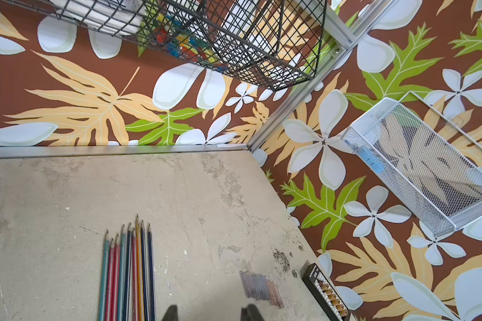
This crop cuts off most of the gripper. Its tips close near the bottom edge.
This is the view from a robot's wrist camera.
To be in line with the pencil located at column 103, row 272, the fingertips should slide 6 inches to the left.
The forward offset of the pencil located at column 103, row 272 from the gripper's fingertips along the tool axis is 8 inches.
